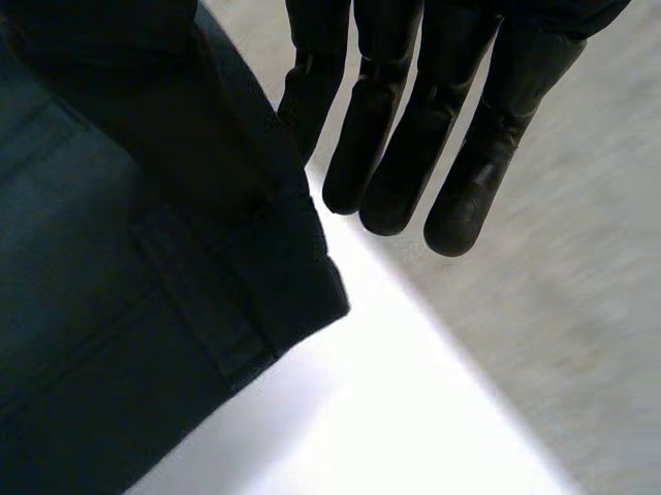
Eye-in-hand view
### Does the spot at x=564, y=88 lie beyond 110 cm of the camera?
No

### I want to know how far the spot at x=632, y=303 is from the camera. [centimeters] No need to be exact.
Maybe 50 cm.

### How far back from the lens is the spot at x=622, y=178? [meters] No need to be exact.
Depth: 0.49 m.

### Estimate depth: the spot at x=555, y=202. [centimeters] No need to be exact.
Its depth is about 54 cm.

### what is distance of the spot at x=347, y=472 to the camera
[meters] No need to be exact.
Its depth is about 0.33 m.

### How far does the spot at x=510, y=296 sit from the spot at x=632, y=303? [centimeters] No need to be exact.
They're about 14 cm apart.

